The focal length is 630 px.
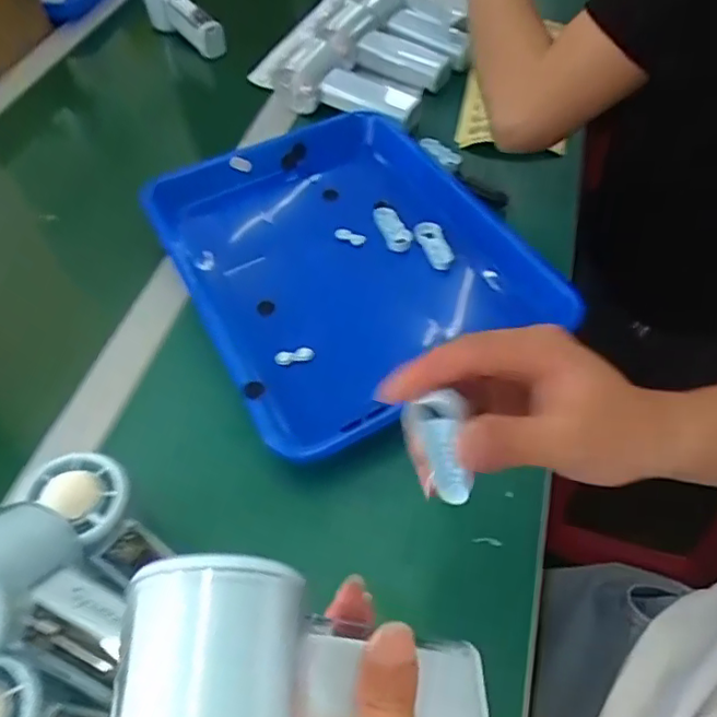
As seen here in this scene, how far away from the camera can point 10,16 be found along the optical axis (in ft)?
2.302

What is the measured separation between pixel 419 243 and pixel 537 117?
131 mm

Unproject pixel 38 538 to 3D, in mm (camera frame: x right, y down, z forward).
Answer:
(-161, 90, 317)

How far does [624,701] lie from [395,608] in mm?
153

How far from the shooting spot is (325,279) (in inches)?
20.08

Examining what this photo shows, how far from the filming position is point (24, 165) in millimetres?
875

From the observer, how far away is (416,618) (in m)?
0.441

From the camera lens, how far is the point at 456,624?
1.436 feet

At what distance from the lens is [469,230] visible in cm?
51.0

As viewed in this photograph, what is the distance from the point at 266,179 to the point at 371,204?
0.107m

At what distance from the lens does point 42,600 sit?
0.938ft

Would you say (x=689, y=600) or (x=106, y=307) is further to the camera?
(x=106, y=307)

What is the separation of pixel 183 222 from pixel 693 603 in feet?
1.554

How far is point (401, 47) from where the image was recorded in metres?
0.646

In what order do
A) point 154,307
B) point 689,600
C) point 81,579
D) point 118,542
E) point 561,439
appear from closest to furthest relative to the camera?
point 561,439
point 81,579
point 118,542
point 689,600
point 154,307

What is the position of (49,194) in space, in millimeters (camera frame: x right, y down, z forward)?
(-450, -240, 916)

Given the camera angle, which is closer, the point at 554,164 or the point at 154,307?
the point at 154,307

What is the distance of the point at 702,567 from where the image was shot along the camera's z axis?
0.448 metres

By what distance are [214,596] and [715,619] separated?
343 mm

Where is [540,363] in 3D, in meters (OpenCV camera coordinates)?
(0.075, 0.002, 0.258)

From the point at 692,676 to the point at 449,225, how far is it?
352 mm

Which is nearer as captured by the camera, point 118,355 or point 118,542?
point 118,542

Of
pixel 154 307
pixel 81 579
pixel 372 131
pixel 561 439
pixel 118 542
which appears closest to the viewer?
pixel 561 439
